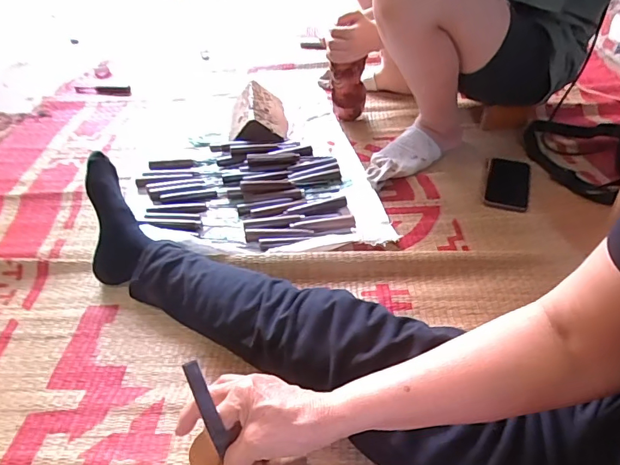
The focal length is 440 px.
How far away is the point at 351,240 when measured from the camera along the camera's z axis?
0.717 m

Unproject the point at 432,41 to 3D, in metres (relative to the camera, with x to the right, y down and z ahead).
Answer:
(0.183, -0.285, 0.650)

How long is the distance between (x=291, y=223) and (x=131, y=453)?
415mm

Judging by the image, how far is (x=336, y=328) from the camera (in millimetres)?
485

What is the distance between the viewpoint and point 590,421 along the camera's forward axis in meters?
0.372

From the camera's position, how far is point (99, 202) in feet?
2.175

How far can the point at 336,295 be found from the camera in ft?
1.666

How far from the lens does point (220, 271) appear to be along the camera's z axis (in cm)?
60.1

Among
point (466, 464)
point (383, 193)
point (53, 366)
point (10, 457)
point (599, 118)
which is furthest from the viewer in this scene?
point (599, 118)

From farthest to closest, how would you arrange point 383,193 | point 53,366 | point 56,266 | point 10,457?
point 383,193 > point 56,266 > point 53,366 > point 10,457

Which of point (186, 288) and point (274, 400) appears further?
point (186, 288)

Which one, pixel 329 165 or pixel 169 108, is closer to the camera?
pixel 329 165

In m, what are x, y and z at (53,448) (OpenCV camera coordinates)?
(-0.297, 0.251, 0.505)

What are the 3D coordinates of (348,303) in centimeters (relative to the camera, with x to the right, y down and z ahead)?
(4.5, 8.1, 49.8)

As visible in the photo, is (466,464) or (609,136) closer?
(466,464)

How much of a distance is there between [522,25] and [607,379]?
65.4cm

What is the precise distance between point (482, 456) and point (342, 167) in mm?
605

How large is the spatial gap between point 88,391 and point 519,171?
825mm

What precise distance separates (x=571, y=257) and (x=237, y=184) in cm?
58.6

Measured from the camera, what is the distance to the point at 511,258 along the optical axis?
0.681m

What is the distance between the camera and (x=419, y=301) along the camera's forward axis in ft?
2.106

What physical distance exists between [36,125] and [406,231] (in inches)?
35.91

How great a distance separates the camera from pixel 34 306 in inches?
25.97
